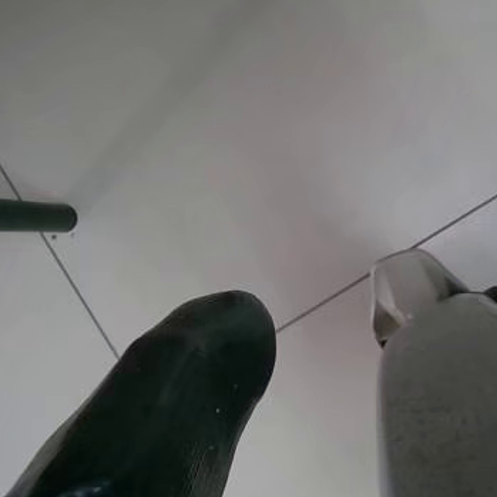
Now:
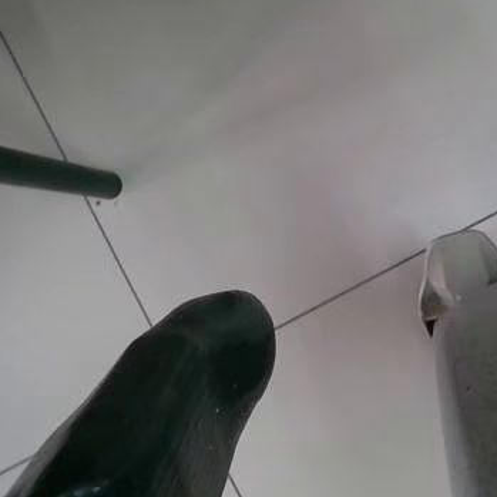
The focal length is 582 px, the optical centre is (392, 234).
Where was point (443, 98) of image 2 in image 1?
[395, 109]
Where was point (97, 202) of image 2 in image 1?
[53, 237]
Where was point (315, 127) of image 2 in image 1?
[268, 146]
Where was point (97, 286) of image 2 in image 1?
[60, 322]
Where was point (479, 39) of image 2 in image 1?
[427, 47]
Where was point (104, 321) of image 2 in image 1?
[69, 355]
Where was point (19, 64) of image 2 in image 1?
out of view
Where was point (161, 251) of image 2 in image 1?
[122, 281]
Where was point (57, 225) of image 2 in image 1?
[14, 263]
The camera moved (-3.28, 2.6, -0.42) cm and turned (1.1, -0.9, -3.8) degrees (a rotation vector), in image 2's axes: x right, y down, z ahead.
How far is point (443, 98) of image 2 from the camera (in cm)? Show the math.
In image 1: (395, 109)
Lens distortion: small
With the camera's turn undone = (395, 109) rotated by (-1.1, 0.9, 3.8) degrees = (412, 121)
Disparity in x = 412 - 443 = -31 px
Pixels from centre = 412 - 392 = 20 px
Depth = (focal length × move right - pixels from centre × move ahead) / disparity = (582 × (-3.28) - 20 × (-0.42)) / (-31) = (-1908.96 - (-8.4)) / (-31) = -1900.56 / (-31) = 61.3 cm
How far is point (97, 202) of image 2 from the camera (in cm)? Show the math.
In image 1: (53, 237)
Lens distortion: small
With the camera's turn undone = (53, 237) rotated by (-1.1, 0.9, 3.8) degrees = (65, 226)
Disparity in x = 65 - 97 = -32 px
Pixels from centre = 65 - 392 = -327 px
Depth = (focal length × move right - pixels from centre × move ahead) / disparity = (582 × (-3.28) - (-327) × (-0.42)) / (-32) = (-1908.96 - 137.34) / (-32) = -2046.3 / (-32) = 63.9 cm
